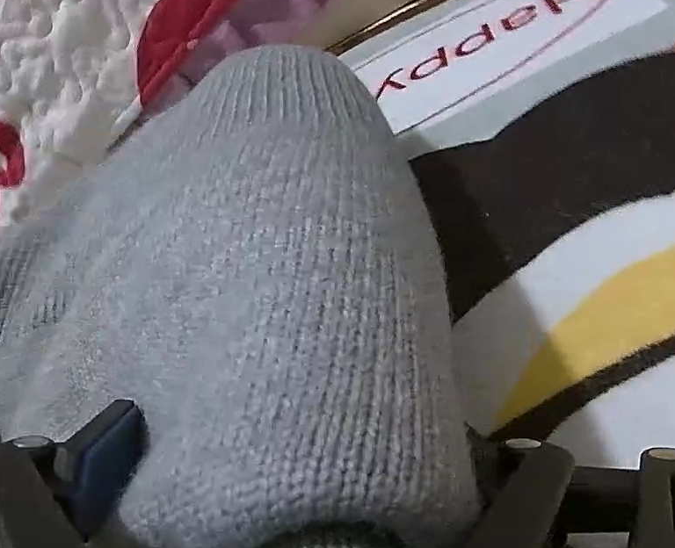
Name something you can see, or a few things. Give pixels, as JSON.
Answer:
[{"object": "knit", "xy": [245, 273]}]

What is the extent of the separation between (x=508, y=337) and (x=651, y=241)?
54 mm

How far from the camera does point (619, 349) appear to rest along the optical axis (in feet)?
0.555

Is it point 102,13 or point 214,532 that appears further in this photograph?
point 102,13

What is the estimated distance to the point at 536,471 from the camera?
89 millimetres

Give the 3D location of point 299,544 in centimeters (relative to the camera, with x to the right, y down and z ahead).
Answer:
(-0.5, 3.7, 8.4)

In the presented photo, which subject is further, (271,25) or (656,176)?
(271,25)

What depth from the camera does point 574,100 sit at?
0.251 meters

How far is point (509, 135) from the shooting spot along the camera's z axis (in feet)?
0.858

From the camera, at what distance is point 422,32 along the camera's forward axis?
376mm

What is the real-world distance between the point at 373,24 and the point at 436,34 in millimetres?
69

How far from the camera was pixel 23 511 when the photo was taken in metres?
0.071

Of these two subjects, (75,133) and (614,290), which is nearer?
(614,290)

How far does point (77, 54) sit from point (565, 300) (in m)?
0.403

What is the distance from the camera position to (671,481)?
0.285 feet

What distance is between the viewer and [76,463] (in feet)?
0.315

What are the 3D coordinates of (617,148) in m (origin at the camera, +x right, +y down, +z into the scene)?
(0.102, -0.045, 0.218)

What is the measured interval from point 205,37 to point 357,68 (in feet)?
0.386
